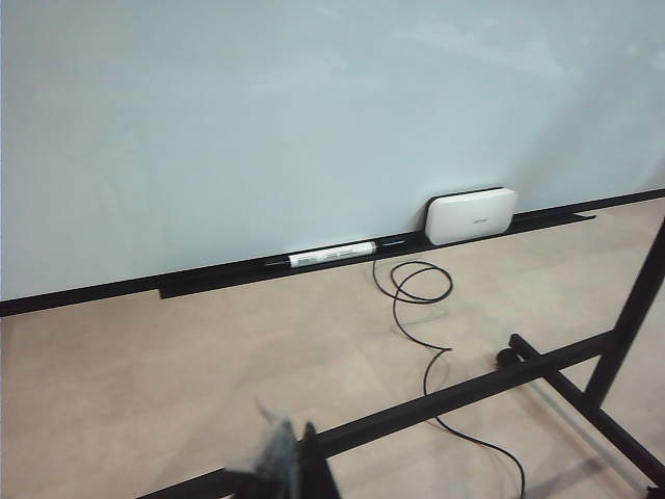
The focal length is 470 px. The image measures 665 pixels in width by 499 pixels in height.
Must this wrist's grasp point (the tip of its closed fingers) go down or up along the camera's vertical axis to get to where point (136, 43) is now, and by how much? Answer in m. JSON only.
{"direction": "up", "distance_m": 0.202}

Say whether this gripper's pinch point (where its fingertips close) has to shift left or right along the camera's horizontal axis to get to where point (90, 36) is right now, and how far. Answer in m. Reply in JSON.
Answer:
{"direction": "left", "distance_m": 0.181}

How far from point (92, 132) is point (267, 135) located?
0.491 feet

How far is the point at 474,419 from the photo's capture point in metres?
1.20

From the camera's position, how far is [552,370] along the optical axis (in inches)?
37.12

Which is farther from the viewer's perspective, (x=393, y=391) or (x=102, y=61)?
(x=393, y=391)

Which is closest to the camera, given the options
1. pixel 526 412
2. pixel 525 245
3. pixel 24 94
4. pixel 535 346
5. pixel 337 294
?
pixel 24 94

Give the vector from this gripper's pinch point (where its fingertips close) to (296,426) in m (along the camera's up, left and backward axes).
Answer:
(-0.391, 0.100, -1.058)

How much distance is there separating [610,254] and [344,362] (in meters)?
1.30

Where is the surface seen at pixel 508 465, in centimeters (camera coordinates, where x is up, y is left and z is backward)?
(-49.5, -38.5, -109.4)

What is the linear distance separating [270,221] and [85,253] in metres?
0.18

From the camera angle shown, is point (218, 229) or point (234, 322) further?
point (234, 322)

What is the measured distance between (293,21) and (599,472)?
116.6 centimetres

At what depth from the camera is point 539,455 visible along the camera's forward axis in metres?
1.12

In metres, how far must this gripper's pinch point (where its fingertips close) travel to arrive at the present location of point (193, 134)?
0.38

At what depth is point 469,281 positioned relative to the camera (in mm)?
1723

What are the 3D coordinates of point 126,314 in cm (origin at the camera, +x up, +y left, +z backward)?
(-19.8, 66.5, -146.6)

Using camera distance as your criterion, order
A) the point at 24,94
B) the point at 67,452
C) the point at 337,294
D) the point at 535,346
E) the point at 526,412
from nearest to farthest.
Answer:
1. the point at 24,94
2. the point at 67,452
3. the point at 526,412
4. the point at 535,346
5. the point at 337,294

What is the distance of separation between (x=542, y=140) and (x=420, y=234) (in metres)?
0.20

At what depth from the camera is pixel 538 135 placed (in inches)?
24.03

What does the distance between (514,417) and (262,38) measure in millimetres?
1128

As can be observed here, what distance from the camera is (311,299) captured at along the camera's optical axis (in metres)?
1.58

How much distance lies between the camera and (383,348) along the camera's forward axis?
55.14 inches

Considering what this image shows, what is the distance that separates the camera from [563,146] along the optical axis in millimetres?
641

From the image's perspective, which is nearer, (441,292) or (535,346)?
(535,346)

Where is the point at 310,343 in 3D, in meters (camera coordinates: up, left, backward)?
(-0.277, 0.093, -1.401)

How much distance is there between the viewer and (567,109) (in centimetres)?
61.0
